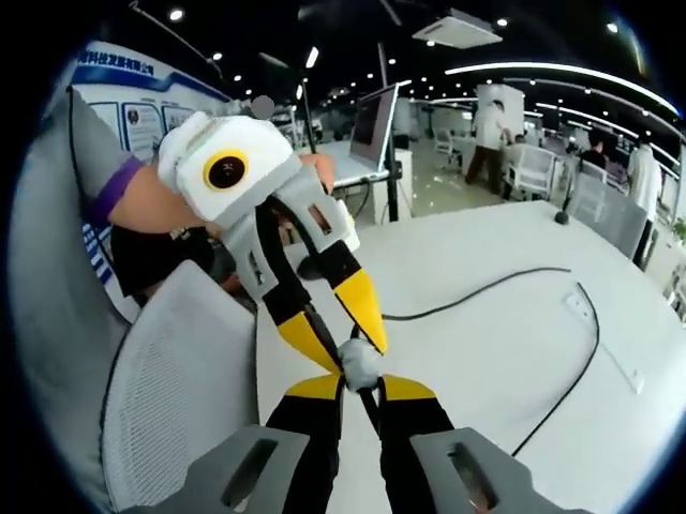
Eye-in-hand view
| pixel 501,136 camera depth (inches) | 93.6 |
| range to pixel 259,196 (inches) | 5.4 |
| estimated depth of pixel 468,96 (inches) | 140.6 |
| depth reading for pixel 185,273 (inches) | 10.8 |
